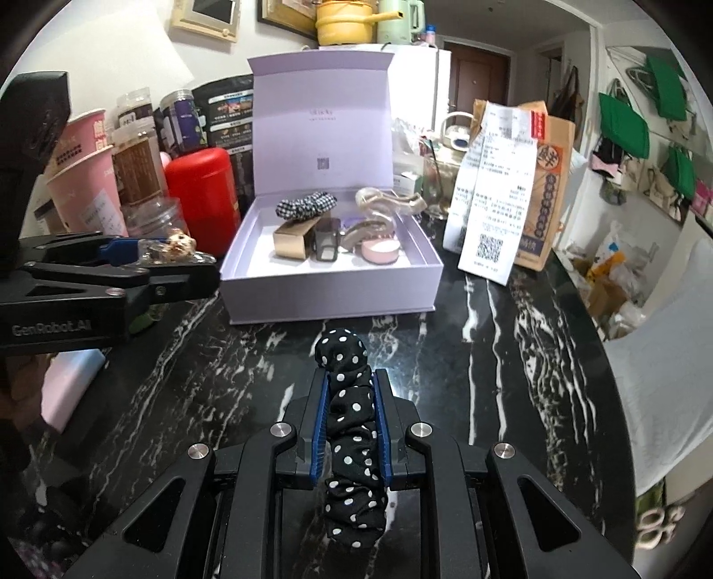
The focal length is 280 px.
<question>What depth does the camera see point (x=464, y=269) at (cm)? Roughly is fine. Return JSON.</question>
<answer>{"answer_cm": 33}</answer>
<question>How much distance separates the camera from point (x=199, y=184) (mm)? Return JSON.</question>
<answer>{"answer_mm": 286}</answer>
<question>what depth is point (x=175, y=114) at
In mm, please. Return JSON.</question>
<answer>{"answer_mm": 270}</answer>
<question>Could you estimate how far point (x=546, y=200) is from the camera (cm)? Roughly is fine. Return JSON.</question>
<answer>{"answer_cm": 28}</answer>
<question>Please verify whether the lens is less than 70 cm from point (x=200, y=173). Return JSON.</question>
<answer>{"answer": true}</answer>
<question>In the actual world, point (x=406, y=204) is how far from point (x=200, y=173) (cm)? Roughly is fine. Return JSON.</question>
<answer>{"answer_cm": 27}</answer>
